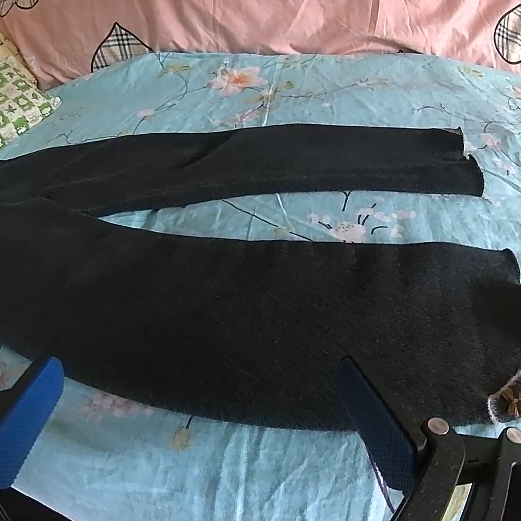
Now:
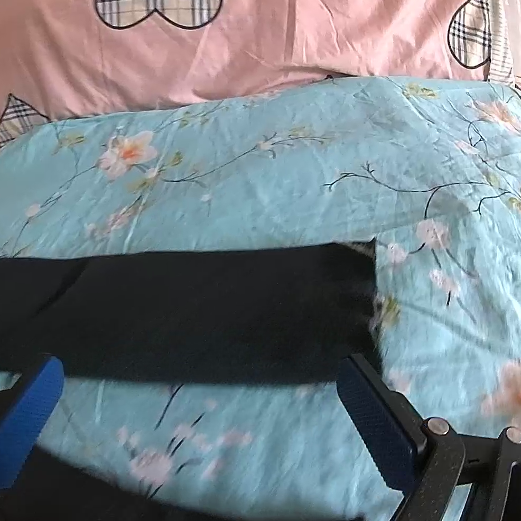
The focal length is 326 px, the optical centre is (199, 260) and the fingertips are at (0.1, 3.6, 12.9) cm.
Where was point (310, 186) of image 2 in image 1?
[403, 108]
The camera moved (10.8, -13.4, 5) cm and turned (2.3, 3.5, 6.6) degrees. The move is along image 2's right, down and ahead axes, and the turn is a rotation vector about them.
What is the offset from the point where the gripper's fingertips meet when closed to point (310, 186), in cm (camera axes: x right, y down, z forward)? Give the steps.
Match in image 1: (403, 108)
Lens distortion: too large to triangulate
Depth ~ 28.4 cm
Right of the camera ~ 10.3 cm
Down from the camera ~ -6.8 cm
Offset = (right, down, depth) - fingertips = (10.3, -6.8, 28.4) - (0.1, 3.6, 12.9) = (10.2, -10.4, 15.5) cm
Between the fingers? no
